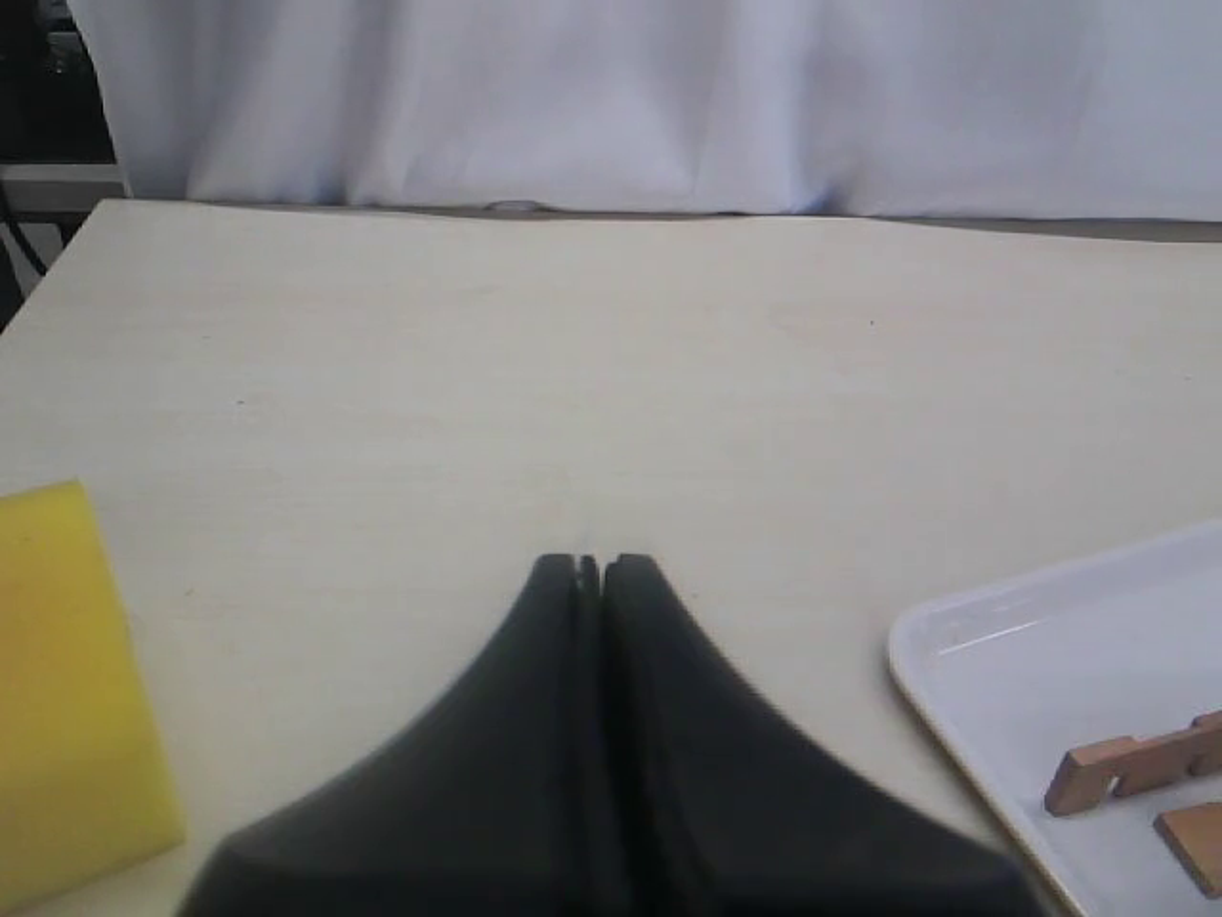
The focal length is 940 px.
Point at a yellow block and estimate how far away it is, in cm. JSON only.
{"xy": [58, 709], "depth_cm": 24.9}
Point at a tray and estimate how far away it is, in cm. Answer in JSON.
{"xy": [1070, 660], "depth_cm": 34.7}
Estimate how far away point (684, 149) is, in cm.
63.3
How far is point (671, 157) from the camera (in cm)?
63.4
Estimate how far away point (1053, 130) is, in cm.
62.6
